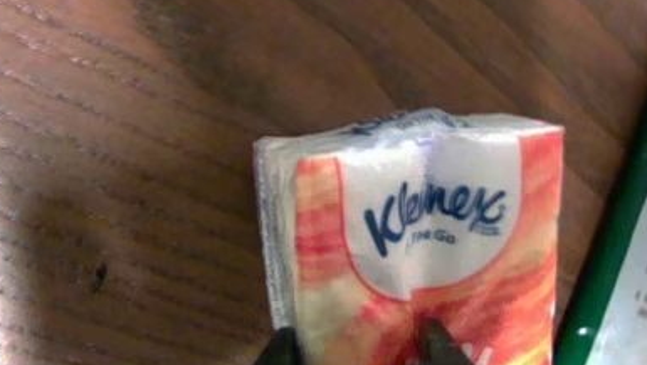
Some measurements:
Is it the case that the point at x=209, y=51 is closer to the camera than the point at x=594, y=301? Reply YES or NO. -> YES
